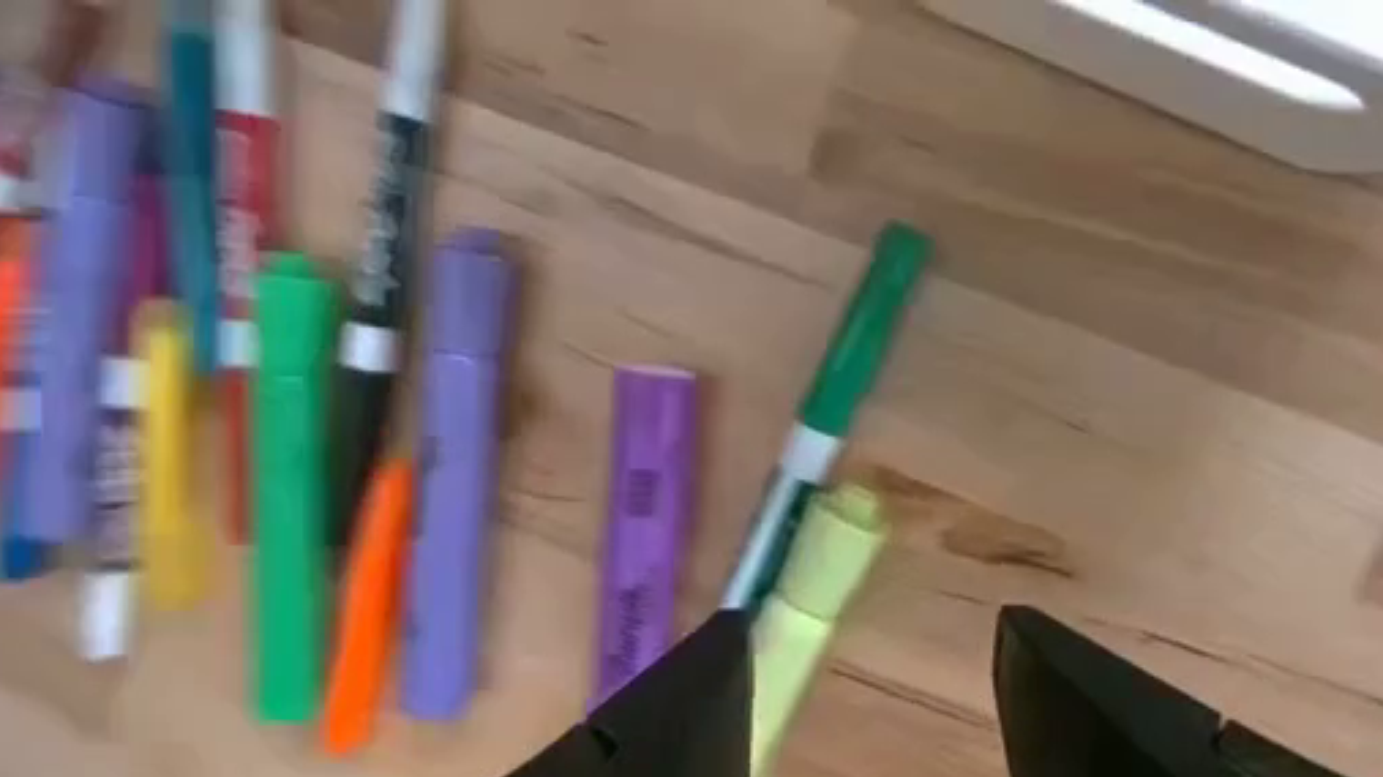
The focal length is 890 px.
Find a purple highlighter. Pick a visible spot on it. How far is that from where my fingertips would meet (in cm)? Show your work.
Where the fingertips would meet: at (888, 642), depth ≈ 10.9 cm
Purple highlighter: at (647, 527), depth ≈ 20.3 cm
Forward = object depth - fingertip depth = 20.3 - 10.9 = 9.4 cm
Right of the fingertips ≈ -4.6 cm
Down from the fingertips ≈ -1.0 cm
Total distance = √(forward² + right² + down²) = √(9.4² + (-4.6)² + (-1.0)²) = 10.5 cm
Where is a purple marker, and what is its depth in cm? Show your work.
Pixel: (470, 273)
Edge pixels: (435, 719), (475, 230)
Size in the image = √((475 - 435)² + (719 - 230)²) = 491 px
Real size ≈ 12.0 cm
Depth = focal length × real size / size in the image = 890 × 12.0 / 491 = 21.8 cm
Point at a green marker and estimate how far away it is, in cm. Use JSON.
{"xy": [295, 295], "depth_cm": 20.8}
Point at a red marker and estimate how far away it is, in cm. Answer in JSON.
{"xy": [246, 121], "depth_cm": 20.5}
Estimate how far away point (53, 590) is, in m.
0.256
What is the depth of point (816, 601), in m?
0.200
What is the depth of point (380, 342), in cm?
21.1
